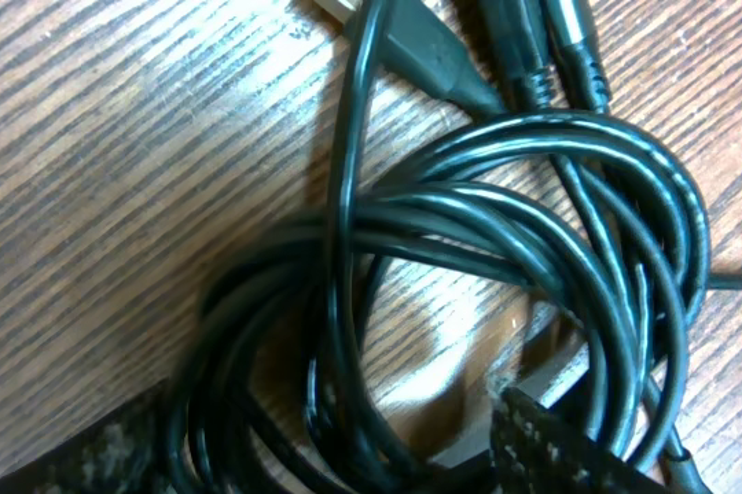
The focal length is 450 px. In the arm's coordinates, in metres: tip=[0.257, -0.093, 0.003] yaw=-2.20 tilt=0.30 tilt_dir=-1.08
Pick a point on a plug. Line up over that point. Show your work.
Plug: at (425, 55)
Where the gripper would land: (341, 405)
Error right in the picture ≈ 0.017 m
Error up in the picture ≈ 0.072 m
Picture right, in the arm's axes = (cos(yaw), sin(yaw)) = (cos(-2.20), sin(-2.20)) = (-0.589, -0.808)
Picture up, in the arm's axes = (-sin(yaw), cos(yaw)) = (0.808, -0.589)
Move = error right × picture right + error up × picture up = 0.017 × (-0.589, -0.808) + 0.072 × (0.808, -0.589) = (0.048, -0.056) m
New position = tip + move = (0.257, -0.093) + (0.048, -0.056) = (0.305, -0.149) m
Distance to move = √(0.048² + (-0.056)²) = 0.074 m
Lined up before moving (within 0.02 m)? 0.074 ≥ 0.02, so no
